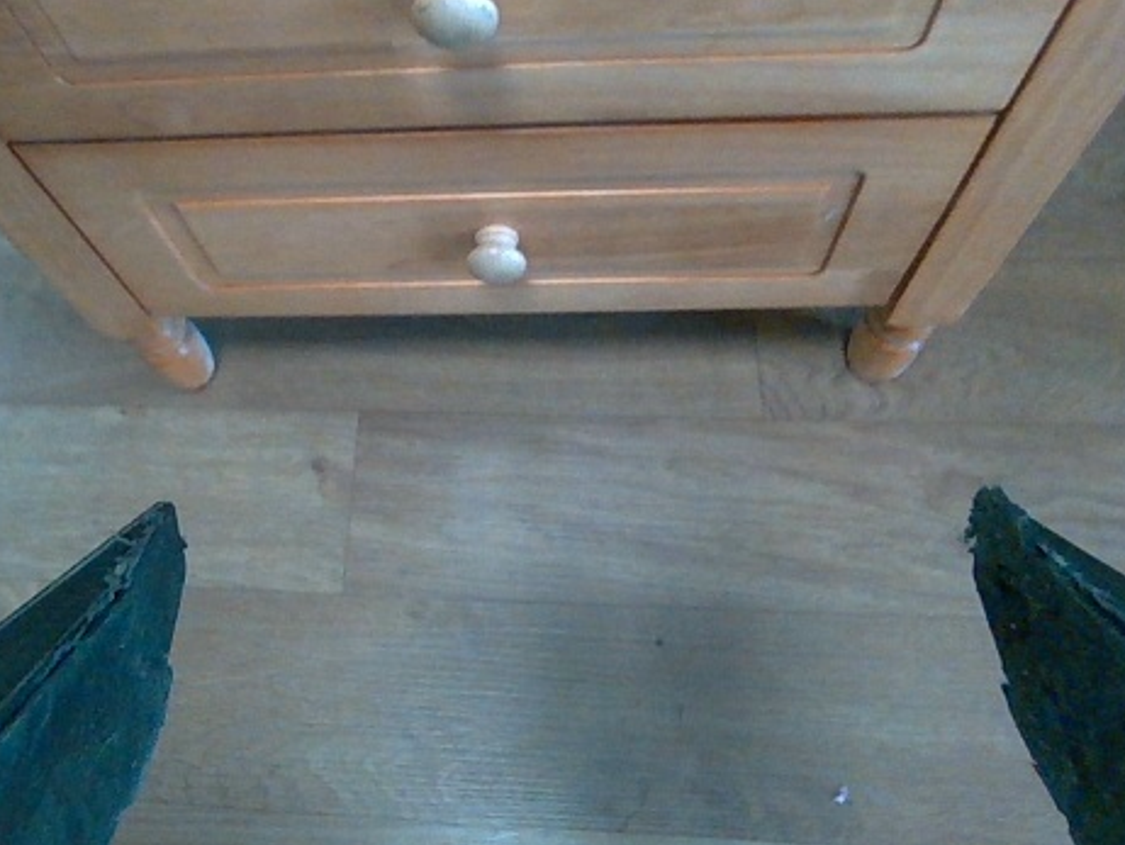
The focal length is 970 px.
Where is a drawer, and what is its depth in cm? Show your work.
Location: (797, 213)
Endpoints: (83, 228), (940, 210)
Size in pixels = √((940 − 83)² + (228 − 210)²) = 857 px
Actual size ≈ 36.5 cm
Distance from the camera = focal length × actual size ÷ size in pixels = 970 × 36.5 ÷ 857 = 41.3 cm
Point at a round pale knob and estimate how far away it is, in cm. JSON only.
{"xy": [456, 13], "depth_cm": 27.8}
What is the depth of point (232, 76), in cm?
33.3
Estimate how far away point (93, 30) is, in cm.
31.4
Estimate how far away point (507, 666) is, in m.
0.514
